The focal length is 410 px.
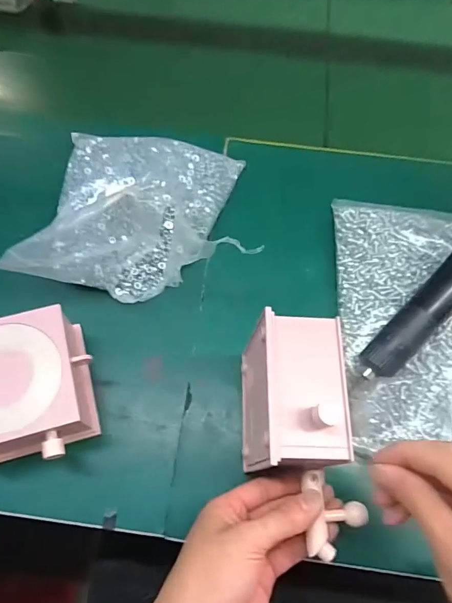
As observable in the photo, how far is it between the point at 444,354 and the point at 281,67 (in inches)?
18.75

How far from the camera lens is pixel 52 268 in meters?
0.385

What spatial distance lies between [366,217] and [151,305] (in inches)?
9.52

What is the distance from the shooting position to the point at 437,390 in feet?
1.206

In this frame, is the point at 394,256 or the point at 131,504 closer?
the point at 131,504

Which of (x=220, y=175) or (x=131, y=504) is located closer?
(x=131, y=504)

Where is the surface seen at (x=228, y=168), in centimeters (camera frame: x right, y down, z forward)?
(0.2, -14.5, 46.5)

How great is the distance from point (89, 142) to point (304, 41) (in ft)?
1.174

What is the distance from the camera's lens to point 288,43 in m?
0.625

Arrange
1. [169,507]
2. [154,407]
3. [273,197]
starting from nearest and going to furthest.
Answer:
[169,507] → [154,407] → [273,197]

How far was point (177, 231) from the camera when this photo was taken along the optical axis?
1.361 ft

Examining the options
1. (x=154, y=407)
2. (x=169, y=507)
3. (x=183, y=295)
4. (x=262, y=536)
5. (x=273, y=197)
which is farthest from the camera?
(x=273, y=197)

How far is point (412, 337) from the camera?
0.347 metres

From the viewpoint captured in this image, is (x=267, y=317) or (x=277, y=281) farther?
(x=277, y=281)

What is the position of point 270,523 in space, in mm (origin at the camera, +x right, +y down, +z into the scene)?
(30, 149, 263)

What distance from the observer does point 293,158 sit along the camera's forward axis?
531mm

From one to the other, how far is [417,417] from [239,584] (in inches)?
8.51

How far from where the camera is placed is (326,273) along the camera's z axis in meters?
0.430

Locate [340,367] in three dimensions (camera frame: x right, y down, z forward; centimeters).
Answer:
(8.0, 4.7, 28.7)

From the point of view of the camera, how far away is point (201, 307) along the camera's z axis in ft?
1.358

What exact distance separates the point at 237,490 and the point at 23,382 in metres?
0.188

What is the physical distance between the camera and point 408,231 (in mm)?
432

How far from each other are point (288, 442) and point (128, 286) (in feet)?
0.735
